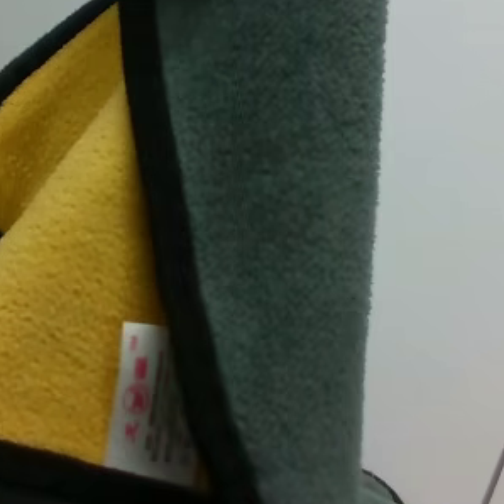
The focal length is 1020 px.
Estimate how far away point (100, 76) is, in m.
0.26
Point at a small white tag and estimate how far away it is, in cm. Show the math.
Pixel: (149, 442)
Edges: (149, 476), (169, 334)
Size in pixels = √((169 - 149)² + (476 - 334)²) = 143 px
Physical size ≈ 2.6 cm
Depth = focal length × physical size / size in pixels = 1020 × 2.6 / 143 = 18.5 cm
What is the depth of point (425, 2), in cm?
74.2
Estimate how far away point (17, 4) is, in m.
0.78
